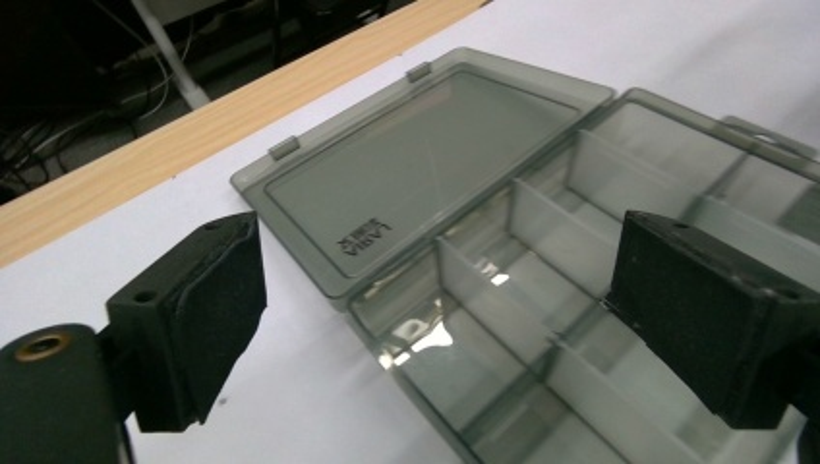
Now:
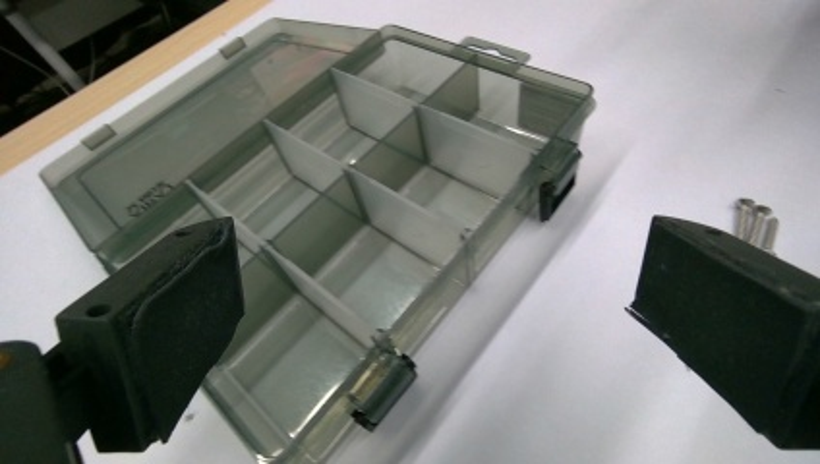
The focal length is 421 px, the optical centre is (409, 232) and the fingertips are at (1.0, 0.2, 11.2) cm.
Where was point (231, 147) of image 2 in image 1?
[477, 203]
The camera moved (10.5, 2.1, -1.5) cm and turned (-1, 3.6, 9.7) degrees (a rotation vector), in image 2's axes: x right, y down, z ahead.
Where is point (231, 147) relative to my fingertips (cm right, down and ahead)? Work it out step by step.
Same point in image 1: (477, 203)
Lens distortion: small
Without the rotation = (477, 203) rotated by (1, -3.6, -9.7) degrees = (444, 187)
Disparity in x = 444 - 231 = 213 px
Pixels from centre = 444 - 409 = 35 px
Depth = (focal length * move right - pixels from centre * move ahead) / disparity = (421 * 10.5 - 35 * (-1.5)) / 213 = (4420.5 - (-52.5)) / 213 = 4473 / 213 = 21.0 cm
Right of the camera = (x - centre x) * depth / focal length = (231 - 409) * 21.0 / 421 = -8.9 cm
Down from the camera = (y - centre y) * depth / focal length = (147 - 232) * 21.0 / 421 = -4.2 cm
Offset = (right, down, depth) - fingertips = (-8.9, -4.2, 21.0) - (1.0, 0.2, 11.2) = (-9.9, -4.4, 9.8) cm
Is that point where the fingertips would close? no
